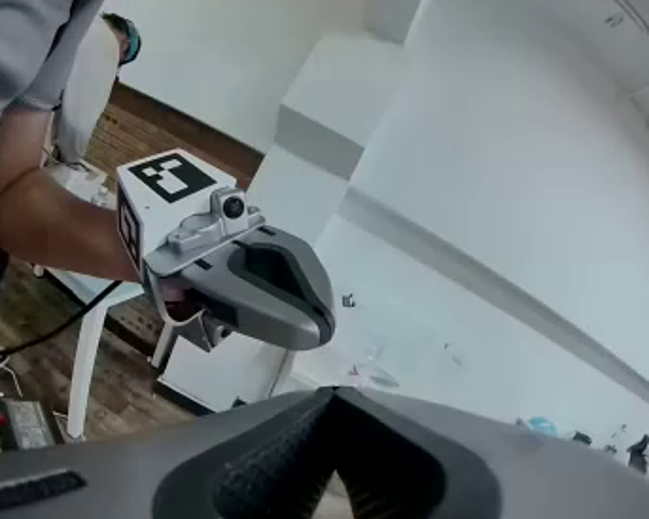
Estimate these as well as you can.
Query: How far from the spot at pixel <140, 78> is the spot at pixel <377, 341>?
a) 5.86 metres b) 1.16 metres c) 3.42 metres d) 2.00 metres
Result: d
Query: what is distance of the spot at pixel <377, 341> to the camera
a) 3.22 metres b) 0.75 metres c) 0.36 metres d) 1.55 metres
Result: d
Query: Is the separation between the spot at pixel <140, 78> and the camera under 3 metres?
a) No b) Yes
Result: b
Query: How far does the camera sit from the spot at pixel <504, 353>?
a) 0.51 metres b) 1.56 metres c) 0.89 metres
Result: b
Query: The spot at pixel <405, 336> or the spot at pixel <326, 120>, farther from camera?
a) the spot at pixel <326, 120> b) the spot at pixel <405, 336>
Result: b
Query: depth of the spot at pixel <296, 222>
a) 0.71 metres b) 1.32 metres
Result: b
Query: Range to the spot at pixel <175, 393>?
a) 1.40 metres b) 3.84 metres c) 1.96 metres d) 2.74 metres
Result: a
